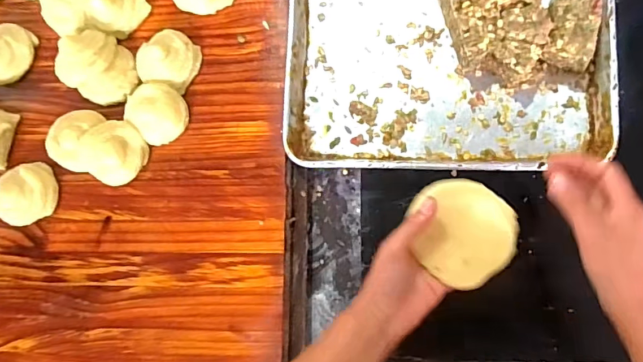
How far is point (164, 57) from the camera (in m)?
0.57
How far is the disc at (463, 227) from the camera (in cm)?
44.0
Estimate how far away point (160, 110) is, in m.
0.56
